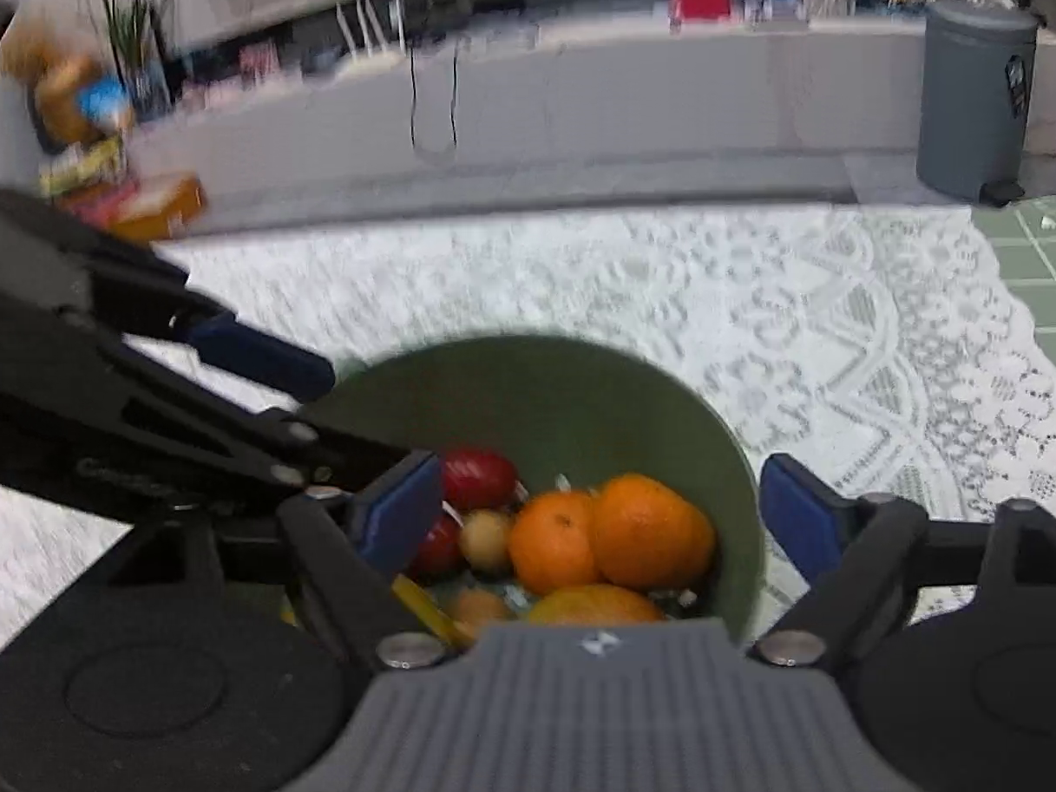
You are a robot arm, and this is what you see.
Query: Depth estimate for the grey bin, please.
Result: 103.7 centimeters
Query: Give me the width of the larger yellow-orange fruit located at (653, 540), please.
Result: 4.0 centimeters
Query: Checking: how far is the green bowl from my camera right now?
Result: 26.5 centimeters
Query: In terms of distance to the camera, which is greater: the red fruit located at (480, 477) or the larger yellow-orange fruit located at (653, 540)?
Result: the red fruit
